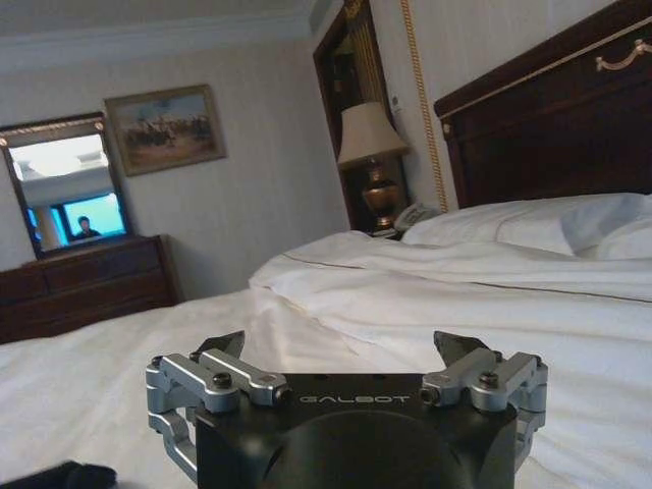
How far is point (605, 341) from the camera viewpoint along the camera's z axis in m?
0.314

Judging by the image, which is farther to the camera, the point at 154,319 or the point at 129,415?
the point at 154,319

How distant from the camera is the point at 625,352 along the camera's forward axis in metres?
0.298

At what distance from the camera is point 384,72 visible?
2.391 meters

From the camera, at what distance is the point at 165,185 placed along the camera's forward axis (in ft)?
10.488

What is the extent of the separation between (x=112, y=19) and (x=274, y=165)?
5.182ft

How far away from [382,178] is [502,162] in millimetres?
791

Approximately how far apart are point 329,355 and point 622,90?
113.3 cm

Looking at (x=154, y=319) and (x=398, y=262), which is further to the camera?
(x=154, y=319)

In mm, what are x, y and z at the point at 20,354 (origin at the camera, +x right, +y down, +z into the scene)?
(-832, 296, 1096)

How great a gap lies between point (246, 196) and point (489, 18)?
229.4cm

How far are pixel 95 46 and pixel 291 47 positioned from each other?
1538 millimetres

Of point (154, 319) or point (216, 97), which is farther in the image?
point (216, 97)

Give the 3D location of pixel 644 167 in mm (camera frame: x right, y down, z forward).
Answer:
(906, -224, 1107)

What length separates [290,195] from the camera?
3.481 m

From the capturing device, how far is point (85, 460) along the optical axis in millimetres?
467

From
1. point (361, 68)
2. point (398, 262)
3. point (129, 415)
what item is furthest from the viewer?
point (361, 68)

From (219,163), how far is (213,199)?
0.986 feet

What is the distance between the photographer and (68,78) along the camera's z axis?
2.969 m

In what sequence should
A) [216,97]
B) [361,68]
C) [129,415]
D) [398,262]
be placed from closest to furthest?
1. [129,415]
2. [398,262]
3. [361,68]
4. [216,97]

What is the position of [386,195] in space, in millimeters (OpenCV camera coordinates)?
(373, -299, 2275)

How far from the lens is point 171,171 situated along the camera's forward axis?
3204 millimetres

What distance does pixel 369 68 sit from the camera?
8.251 feet
